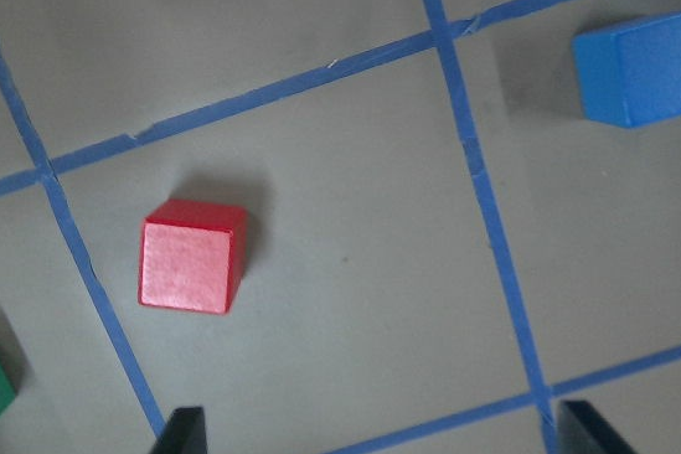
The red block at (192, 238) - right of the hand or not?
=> No
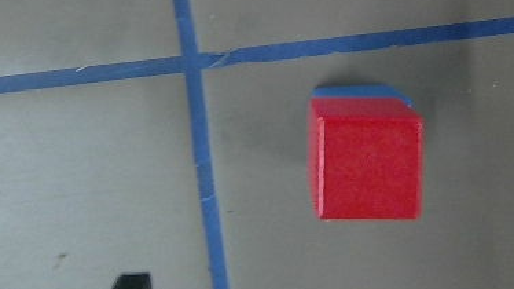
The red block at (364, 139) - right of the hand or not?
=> Yes
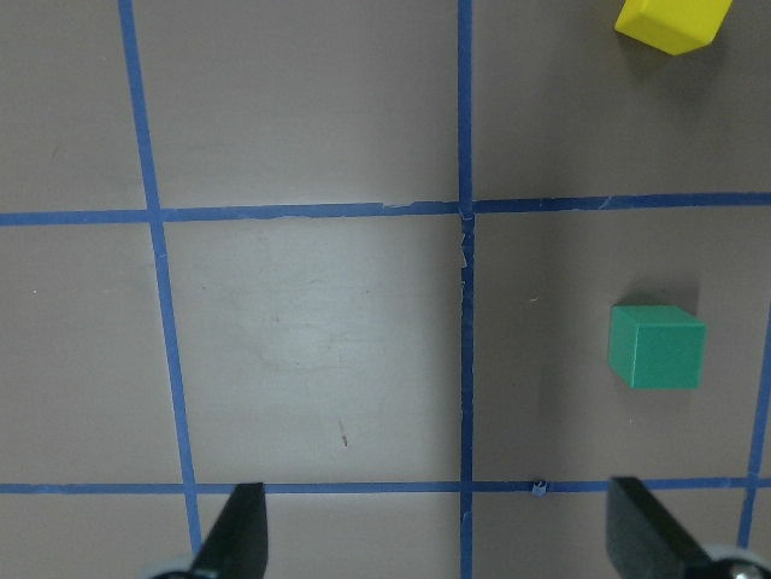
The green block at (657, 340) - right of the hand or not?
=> Yes
